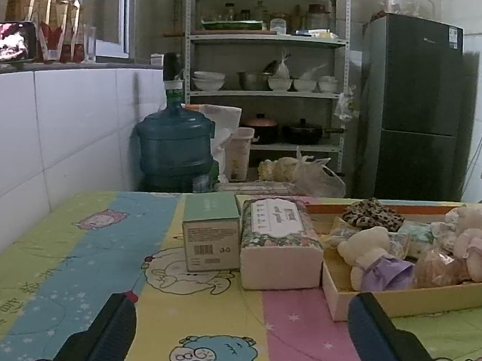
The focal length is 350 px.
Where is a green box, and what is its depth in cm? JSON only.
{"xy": [211, 224], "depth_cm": 38.3}
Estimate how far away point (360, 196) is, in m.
2.270
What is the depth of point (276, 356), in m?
0.275
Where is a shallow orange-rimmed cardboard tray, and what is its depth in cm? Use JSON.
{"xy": [398, 303], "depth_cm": 30.7}
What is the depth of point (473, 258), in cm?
32.2
